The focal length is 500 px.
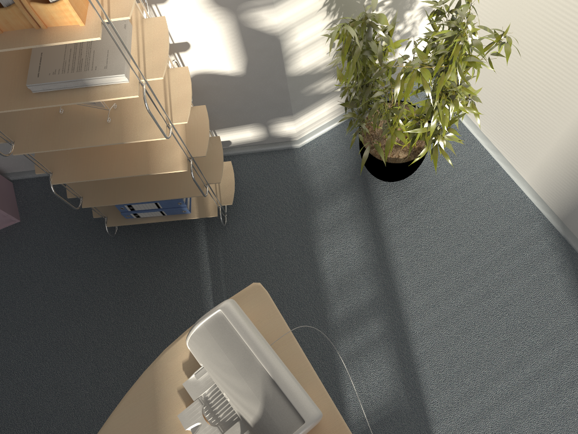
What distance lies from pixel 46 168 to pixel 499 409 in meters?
2.09

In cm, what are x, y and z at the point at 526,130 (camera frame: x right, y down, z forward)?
(104, -38, 220)

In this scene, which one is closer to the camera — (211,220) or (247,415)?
(247,415)

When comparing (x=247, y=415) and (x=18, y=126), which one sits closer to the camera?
(x=247, y=415)

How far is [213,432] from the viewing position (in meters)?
1.48

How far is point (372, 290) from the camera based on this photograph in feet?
7.64

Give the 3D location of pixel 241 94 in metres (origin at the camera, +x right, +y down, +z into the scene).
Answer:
(-0.21, -0.54, 2.21)

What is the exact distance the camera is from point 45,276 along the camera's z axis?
99.3 inches

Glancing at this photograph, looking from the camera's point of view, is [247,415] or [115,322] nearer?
[247,415]

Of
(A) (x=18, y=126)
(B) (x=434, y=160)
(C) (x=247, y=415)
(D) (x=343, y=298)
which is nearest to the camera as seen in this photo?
(C) (x=247, y=415)

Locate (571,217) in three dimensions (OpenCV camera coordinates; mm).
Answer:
(1267, 1, 2245)

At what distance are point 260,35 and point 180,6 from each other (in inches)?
12.4

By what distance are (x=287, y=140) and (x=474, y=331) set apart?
1295 millimetres

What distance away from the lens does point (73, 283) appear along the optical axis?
2493 mm

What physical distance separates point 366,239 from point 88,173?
4.19ft

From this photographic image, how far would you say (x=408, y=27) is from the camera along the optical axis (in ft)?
7.60

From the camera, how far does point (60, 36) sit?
1.26 meters

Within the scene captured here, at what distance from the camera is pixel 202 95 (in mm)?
2202

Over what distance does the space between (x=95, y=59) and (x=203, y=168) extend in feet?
2.59

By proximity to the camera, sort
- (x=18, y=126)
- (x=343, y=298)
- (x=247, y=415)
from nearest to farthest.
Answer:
(x=247, y=415) → (x=18, y=126) → (x=343, y=298)

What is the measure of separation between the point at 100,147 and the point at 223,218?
0.74m

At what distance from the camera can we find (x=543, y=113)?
80.3 inches

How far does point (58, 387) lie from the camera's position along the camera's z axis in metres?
2.32
